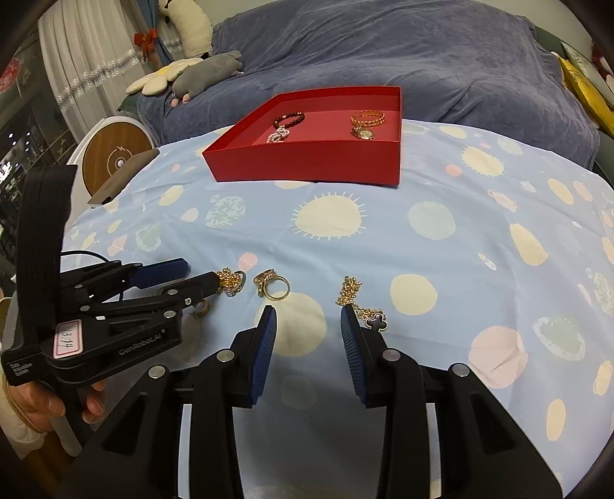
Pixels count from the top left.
Query: How far does the spot at pixel (169, 107) lie from the point of view of this shot? (Unit: centimeters)
Result: ~95.0 cm
Query: How much distance separates the camera from the spot at pixel (175, 281)? (Unit: centimeters)
Result: ~20.0 cm
Query: how much further is the spot at pixel (276, 84) than the spot at pixel (205, 202) from the cam
(Unit: centimeters)
Result: ~46.8 cm
Query: The spot at pixel (244, 108) — depth? (Unit: centimeters)
Result: ~80.7 cm
Query: Find out if the spot at pixel (164, 252) is farther than 40 cm from the camera
Result: Nope
Query: What's the distance from my viewpoint to the spot at pixel (388, 324)? (Unit: centimeters)
Result: ~14.3 cm
Query: I want to know how far the spot at pixel (244, 108) is from the spot at pixel (205, 202). (Unit: centimeters)
Result: ~74.6 cm
